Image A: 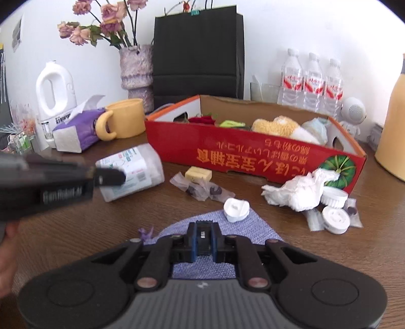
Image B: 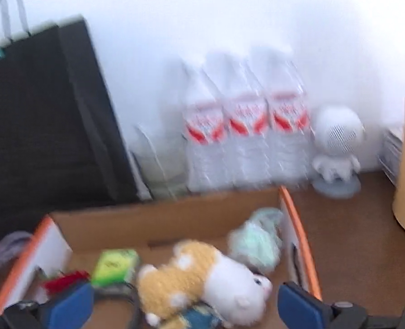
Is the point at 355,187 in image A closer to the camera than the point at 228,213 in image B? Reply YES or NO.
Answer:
YES
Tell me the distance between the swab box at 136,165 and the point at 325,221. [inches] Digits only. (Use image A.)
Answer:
9.1
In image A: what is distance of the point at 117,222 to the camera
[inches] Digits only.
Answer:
7.5
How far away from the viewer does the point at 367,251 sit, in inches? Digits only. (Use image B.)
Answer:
15.1
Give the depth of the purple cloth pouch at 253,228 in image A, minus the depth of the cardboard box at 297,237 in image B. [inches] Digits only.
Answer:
-6.2
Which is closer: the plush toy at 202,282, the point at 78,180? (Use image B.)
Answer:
plush toy at 202,282
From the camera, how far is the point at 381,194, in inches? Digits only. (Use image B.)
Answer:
19.0
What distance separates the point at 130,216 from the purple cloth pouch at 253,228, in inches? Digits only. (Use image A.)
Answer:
5.4
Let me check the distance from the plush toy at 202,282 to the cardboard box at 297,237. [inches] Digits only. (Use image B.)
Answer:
4.3
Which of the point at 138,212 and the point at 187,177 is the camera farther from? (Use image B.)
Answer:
point at 187,177
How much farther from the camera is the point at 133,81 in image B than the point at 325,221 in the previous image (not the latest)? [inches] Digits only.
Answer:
13.3
